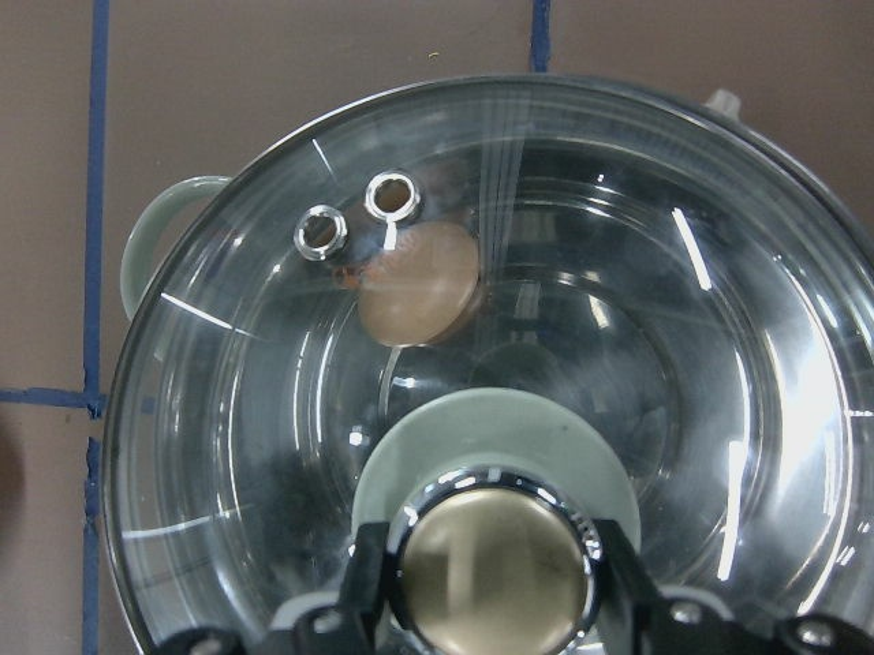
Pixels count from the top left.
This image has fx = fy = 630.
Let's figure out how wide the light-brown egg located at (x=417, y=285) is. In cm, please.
about 5.6 cm

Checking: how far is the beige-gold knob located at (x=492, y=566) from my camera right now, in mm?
about 127 mm

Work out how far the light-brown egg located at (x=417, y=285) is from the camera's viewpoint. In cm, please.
about 25.4 cm

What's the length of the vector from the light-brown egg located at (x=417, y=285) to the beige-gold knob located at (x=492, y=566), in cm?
about 14.4 cm

